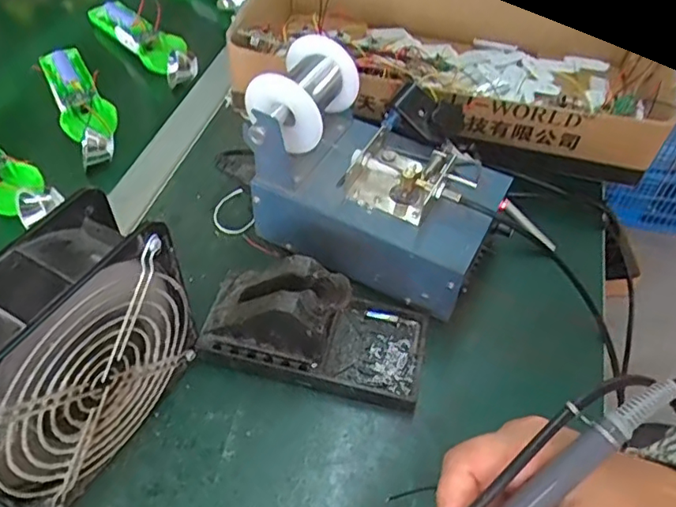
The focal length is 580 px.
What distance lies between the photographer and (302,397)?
0.412 metres

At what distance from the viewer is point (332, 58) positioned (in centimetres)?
46.0

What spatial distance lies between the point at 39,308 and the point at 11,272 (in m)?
0.029

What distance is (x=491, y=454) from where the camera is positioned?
0.247 meters

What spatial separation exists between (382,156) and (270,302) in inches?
6.21

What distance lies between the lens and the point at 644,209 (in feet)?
4.551

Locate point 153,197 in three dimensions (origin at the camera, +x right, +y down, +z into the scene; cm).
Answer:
(-16.8, -5.2, 52.7)

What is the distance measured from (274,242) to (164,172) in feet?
0.454

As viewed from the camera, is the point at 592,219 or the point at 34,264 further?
the point at 592,219

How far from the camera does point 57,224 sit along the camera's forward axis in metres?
0.319

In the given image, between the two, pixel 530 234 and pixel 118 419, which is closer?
pixel 118 419

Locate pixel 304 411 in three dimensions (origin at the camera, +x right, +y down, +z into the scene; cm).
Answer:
(-2.4, 11.1, 40.5)

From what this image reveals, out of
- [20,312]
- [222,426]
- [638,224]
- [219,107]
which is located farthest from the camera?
[638,224]

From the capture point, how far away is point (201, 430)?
39.1cm

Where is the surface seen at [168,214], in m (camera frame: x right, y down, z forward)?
(-0.151, -0.035, 0.516)

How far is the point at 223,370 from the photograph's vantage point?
1.369 feet

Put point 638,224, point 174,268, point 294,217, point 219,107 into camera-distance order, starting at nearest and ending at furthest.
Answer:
point 174,268 → point 294,217 → point 219,107 → point 638,224

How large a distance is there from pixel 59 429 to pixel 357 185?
10.39 inches

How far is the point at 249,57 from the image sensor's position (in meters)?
0.555

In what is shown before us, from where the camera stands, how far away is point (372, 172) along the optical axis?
452 mm

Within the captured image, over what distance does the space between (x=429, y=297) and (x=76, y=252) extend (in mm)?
247

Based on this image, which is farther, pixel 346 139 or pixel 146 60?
pixel 146 60

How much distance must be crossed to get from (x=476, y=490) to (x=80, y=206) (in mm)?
254
